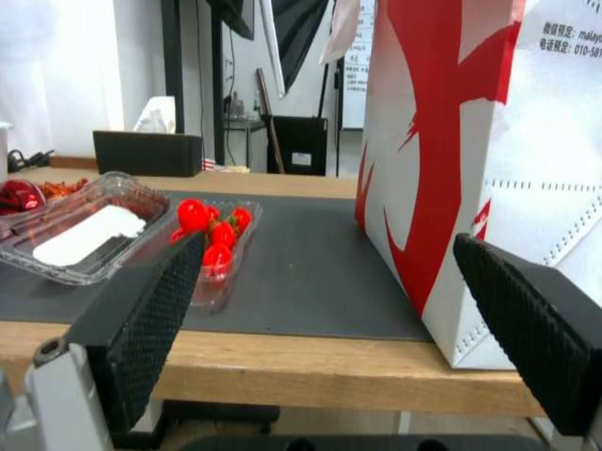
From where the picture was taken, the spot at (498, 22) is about 15 centimeters away.
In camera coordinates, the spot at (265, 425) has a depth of 119 centimeters.
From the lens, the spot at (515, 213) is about 16 centimeters away.
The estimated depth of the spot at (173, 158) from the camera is 71 centimeters.
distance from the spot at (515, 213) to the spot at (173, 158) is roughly 70 centimeters
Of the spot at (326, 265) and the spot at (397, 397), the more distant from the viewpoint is the spot at (326, 265).
